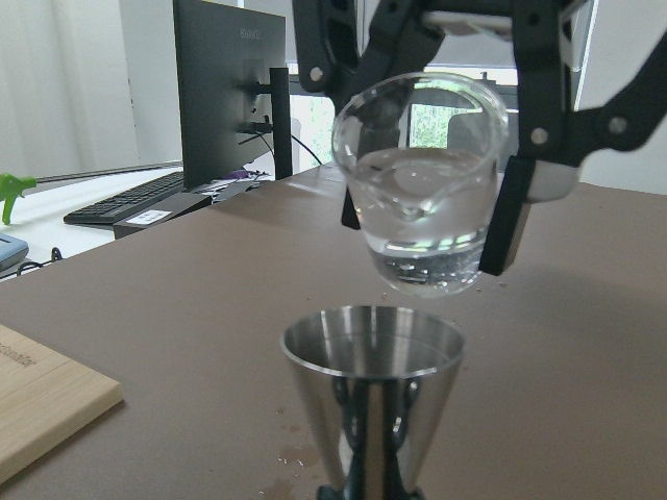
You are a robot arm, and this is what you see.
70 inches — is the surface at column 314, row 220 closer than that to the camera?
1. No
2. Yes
2. Yes
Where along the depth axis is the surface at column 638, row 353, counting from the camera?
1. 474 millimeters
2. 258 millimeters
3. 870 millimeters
1. 474 millimeters
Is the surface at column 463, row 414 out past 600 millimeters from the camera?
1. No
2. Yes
1. No
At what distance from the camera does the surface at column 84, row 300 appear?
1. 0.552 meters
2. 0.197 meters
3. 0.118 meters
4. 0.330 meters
1. 0.552 meters
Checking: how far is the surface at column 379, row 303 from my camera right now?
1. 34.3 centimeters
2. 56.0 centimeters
2. 56.0 centimeters
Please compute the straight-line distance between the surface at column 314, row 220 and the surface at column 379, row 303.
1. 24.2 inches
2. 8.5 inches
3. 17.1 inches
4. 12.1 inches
4. 12.1 inches
